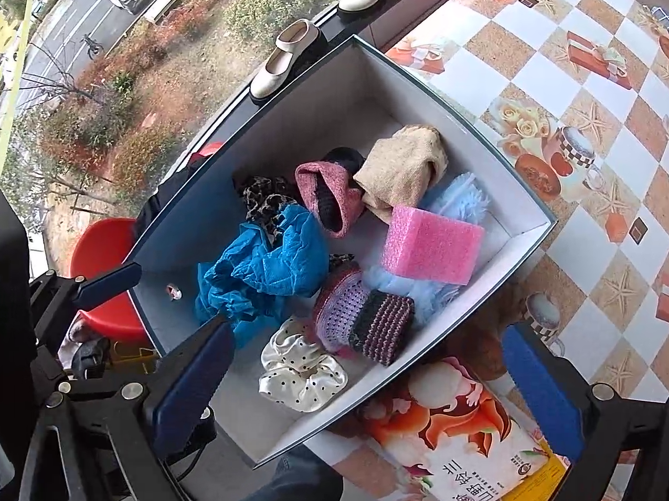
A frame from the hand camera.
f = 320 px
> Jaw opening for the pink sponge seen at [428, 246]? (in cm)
4.4
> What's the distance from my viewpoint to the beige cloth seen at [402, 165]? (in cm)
22.7
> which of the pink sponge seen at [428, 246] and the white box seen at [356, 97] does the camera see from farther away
white box
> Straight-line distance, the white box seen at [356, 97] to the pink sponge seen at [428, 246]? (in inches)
6.7
